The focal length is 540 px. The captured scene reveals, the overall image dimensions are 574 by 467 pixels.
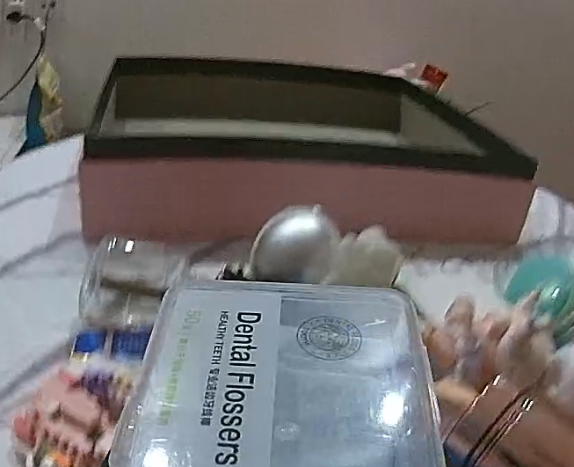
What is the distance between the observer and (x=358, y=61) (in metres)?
1.450

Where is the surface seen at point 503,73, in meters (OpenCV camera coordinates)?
(0.668, -0.516, 1.549)

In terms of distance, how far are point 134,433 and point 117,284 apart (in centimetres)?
13.3

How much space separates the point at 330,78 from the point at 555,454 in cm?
42.2

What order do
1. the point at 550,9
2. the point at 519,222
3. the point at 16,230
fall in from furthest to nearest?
1. the point at 550,9
2. the point at 519,222
3. the point at 16,230

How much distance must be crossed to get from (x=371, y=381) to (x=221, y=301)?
3.6 centimetres

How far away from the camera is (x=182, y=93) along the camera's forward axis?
1.546ft

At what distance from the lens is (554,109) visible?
64.77 inches

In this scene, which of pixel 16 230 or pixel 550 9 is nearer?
pixel 16 230

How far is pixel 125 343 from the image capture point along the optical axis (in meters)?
0.193

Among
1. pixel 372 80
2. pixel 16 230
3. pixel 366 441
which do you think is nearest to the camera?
pixel 366 441

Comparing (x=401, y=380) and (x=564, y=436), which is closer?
(x=401, y=380)

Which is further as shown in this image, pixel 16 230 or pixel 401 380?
pixel 16 230

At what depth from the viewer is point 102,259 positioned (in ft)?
0.688

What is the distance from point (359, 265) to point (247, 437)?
14.3 cm

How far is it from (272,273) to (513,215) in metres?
0.188

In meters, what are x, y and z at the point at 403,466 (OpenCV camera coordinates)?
(0.020, 0.039, 0.084)

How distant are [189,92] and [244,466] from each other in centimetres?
43.4

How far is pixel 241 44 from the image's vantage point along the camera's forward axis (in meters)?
1.363

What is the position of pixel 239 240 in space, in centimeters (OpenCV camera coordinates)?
(-2.6, 0.4, 29.8)

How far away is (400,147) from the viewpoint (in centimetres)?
29.9

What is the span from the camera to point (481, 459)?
148 mm

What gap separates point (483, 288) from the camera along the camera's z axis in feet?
0.832
